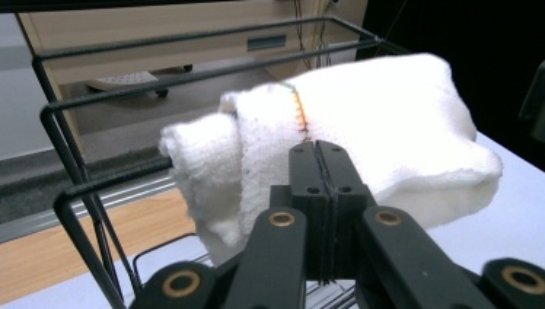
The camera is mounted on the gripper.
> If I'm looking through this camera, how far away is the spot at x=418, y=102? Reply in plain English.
Depth: 15.2 cm.
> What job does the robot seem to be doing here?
Handling a cloth at a wire rack
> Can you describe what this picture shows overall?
A black gripper with brass-coloured fittings reaches toward a folded white fabric item with a small orange stitched line. The fabric rests on or against a black wire rack above a white surface. In the background there is a light wood-coloured panel, a grey floor and what looks like a wheeled base.
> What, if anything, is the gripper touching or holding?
Apparently a white towel-like cloth
